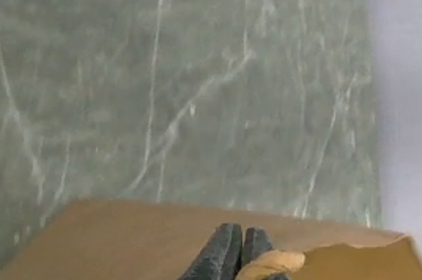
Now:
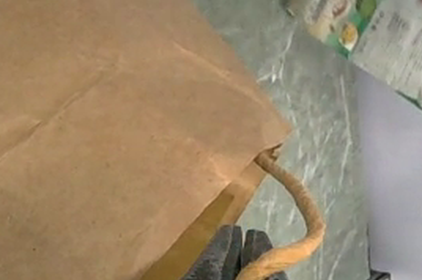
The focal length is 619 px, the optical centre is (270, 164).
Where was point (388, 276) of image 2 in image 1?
out of view
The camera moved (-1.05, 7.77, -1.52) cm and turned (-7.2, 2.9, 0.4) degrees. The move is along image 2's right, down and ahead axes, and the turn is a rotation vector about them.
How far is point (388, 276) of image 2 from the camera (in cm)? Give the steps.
Same point in image 1: out of view, so can't triangulate
Depth by eye ~ 97.9 cm
